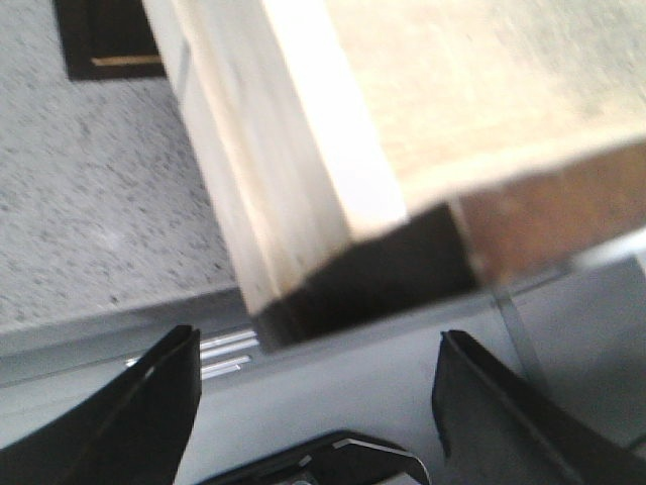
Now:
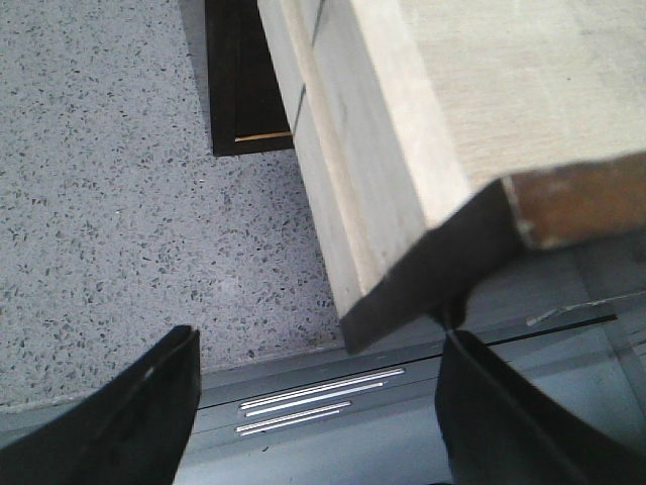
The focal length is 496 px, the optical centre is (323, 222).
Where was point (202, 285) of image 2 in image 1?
[55, 226]
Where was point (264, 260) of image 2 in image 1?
[131, 199]
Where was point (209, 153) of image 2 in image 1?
[64, 76]
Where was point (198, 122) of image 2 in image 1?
[51, 40]
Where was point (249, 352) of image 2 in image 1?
[111, 298]
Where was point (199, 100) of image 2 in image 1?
[51, 13]
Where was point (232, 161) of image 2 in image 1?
[92, 86]
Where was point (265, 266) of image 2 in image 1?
[132, 206]
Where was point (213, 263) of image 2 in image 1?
[68, 201]
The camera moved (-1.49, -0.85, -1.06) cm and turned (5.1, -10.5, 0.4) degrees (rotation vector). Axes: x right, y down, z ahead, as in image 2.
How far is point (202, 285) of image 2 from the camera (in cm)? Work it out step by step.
Match in image 1: (55, 226)
Lens distortion: small
Without the rotation = (55, 226) rotated by (-5.1, 10.5, -0.4) degrees = (162, 270)
Disparity in x = 162 - 202 = -40 px
Pixels from centre = 162 - 323 = -161 px
Depth = (focal length * move right - pixels from centre * move ahead) / disparity = (496 * (-1.49) - (-161) * (-1.06)) / (-40) = (-739.04 - 170.66) / (-40) = -909.7 / (-40) = 22.7 cm
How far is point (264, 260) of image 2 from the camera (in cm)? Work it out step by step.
Match in image 1: (131, 199)
Lens distortion: small
Without the rotation = (131, 199) rotated by (-5.1, 10.5, -0.4) degrees = (230, 244)
Disparity in x = 230 - 264 = -34 px
Pixels from centre = 230 - 323 = -93 px
Depth = (focal length * move right - pixels from centre * move ahead) / disparity = (496 * (-1.49) - (-93) * (-1.06)) / (-34) = (-739.04 - 98.58) / (-34) = -837.62 / (-34) = 24.6 cm
